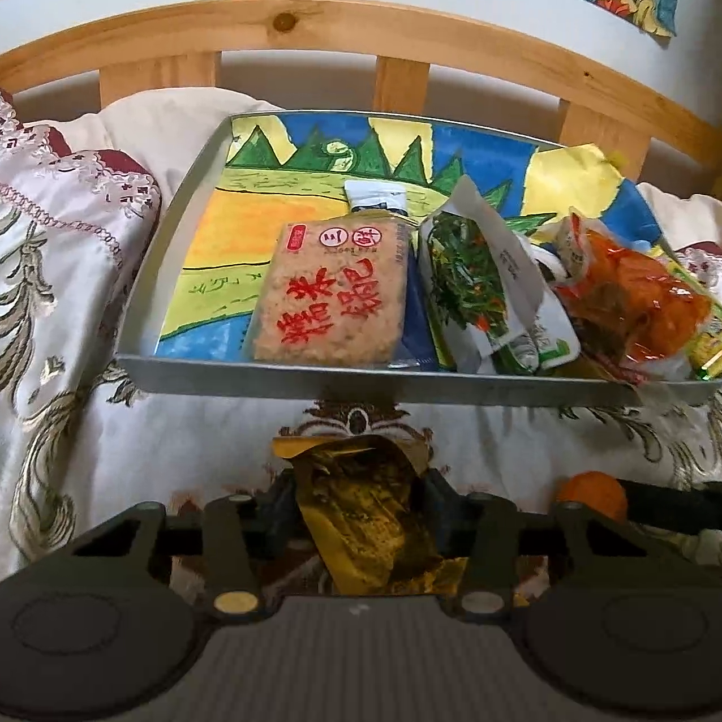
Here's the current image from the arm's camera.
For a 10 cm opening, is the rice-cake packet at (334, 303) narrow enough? yes
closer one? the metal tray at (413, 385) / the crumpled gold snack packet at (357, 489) crumpled gold snack packet
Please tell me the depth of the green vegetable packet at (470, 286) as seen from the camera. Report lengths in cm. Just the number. 19.2
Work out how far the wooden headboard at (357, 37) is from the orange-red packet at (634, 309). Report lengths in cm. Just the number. 31.0
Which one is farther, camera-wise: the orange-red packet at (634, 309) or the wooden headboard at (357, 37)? wooden headboard
